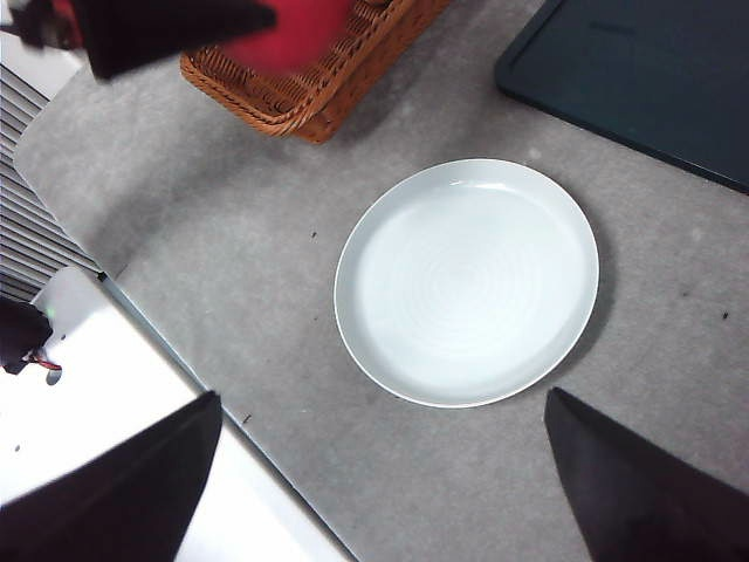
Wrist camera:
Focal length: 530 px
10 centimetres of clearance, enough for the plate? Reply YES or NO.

NO

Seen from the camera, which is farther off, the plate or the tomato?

The plate

